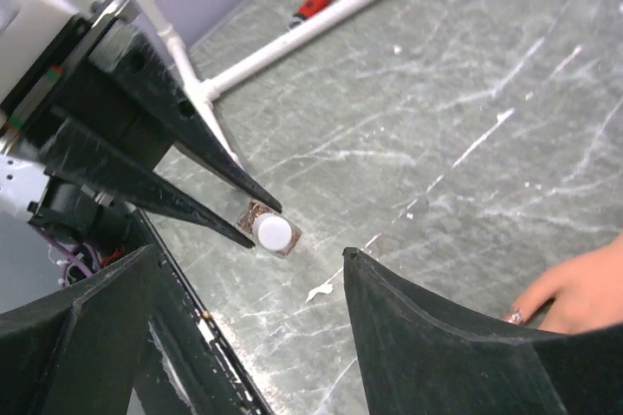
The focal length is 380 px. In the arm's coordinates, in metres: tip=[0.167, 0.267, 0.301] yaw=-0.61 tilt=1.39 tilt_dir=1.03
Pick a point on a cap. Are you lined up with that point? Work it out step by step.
Cap: pixel (272, 227)
Spot straight below the gripper: (363, 351)
Error right in the picture: about -0.005 m
Error up in the picture: about 0.030 m
Picture right, in the arm's axes = (cos(yaw), sin(yaw)) = (cos(-0.61), sin(-0.61)) = (0.820, -0.573)
Picture up, in the arm's axes = (-sin(yaw), cos(yaw)) = (0.573, 0.820)
Move = error right * picture right + error up * picture up = -0.005 * (0.820, -0.573) + 0.030 * (0.573, 0.820) = (0.013, 0.027) m
New position = tip + move = (0.167, 0.267) + (0.013, 0.027) = (0.180, 0.294) m
Distance to move = sqrt(0.013^2 + 0.027^2) = 0.030 m
Lined up (within 0.02 m)? 0.030 >= 0.02, so no
